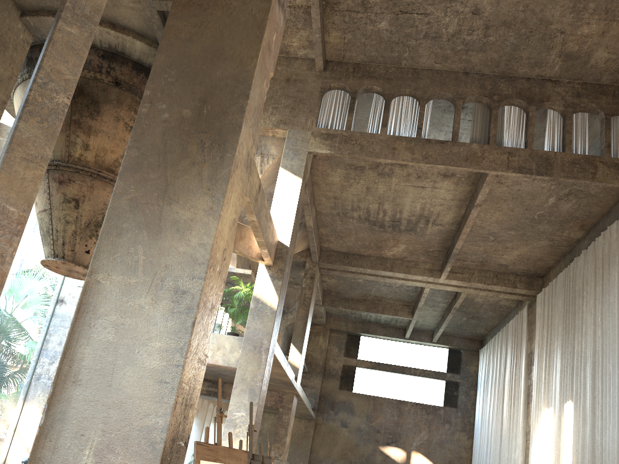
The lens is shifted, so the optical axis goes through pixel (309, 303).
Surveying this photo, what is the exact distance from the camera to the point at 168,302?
4.66 m

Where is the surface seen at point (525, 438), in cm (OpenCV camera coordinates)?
(751, 469, 1852)

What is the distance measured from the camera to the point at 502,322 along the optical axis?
2424 cm

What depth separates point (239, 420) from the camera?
11112 millimetres

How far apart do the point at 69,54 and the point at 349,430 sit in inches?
963

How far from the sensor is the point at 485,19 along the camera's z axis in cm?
1183

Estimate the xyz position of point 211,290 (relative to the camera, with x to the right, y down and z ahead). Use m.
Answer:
(-0.91, -0.12, 4.94)

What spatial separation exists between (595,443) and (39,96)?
1345 cm

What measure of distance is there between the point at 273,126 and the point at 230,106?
27.6ft

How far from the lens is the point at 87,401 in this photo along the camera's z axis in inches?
175

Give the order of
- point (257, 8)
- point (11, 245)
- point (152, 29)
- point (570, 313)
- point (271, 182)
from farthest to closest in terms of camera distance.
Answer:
point (570, 313) → point (271, 182) → point (152, 29) → point (257, 8) → point (11, 245)

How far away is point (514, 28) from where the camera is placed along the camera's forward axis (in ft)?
39.1

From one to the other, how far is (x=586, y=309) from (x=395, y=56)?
27.6 ft

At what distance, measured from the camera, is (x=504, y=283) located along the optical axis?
1919cm

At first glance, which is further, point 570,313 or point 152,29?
point 570,313

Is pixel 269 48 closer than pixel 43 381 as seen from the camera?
Yes

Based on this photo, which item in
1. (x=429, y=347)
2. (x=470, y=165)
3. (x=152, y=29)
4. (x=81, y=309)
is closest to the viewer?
(x=81, y=309)

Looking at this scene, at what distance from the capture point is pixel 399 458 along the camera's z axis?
26623 millimetres

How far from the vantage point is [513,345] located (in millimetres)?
21094

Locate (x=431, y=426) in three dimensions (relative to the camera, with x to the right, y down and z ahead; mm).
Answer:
(6189, 6255, 26993)

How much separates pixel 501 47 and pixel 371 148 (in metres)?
3.78

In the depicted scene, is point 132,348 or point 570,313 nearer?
point 132,348

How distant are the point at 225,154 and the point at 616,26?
10785 millimetres
